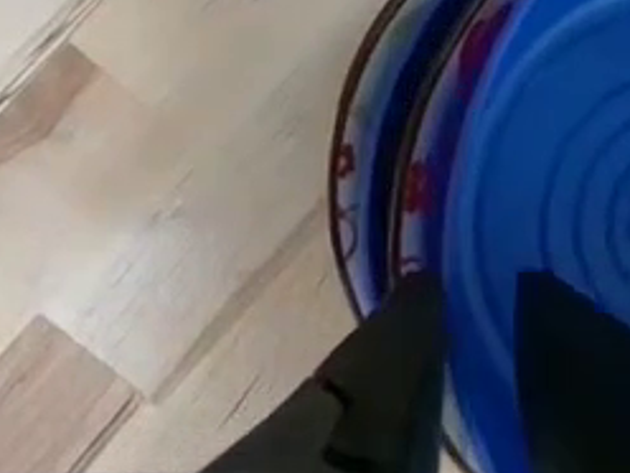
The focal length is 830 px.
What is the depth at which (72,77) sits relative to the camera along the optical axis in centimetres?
23.1

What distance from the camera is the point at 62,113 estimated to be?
232 millimetres

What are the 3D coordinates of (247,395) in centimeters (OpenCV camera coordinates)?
(-1.9, 4.6, 25.2)

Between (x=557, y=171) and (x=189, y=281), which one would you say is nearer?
(x=557, y=171)

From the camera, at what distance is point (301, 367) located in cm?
25.2

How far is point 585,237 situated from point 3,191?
0.164 m

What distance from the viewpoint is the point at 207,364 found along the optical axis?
0.249 meters

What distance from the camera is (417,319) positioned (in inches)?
3.45

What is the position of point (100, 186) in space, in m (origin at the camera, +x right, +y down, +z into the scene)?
(-0.059, -0.014, 0.237)

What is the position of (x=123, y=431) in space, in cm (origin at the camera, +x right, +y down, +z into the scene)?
(-5.4, 5.5, 24.9)

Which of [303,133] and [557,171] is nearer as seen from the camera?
[557,171]

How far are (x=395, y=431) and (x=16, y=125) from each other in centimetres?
19.3

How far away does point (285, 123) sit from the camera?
0.238 m

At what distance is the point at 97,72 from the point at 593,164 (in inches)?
5.79

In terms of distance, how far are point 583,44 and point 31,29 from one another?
0.156 meters

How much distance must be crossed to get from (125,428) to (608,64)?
0.176 meters

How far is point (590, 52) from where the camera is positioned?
0.434 ft

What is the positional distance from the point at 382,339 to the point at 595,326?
2.2 centimetres

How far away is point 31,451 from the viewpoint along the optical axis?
248 mm

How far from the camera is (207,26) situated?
9.08 inches
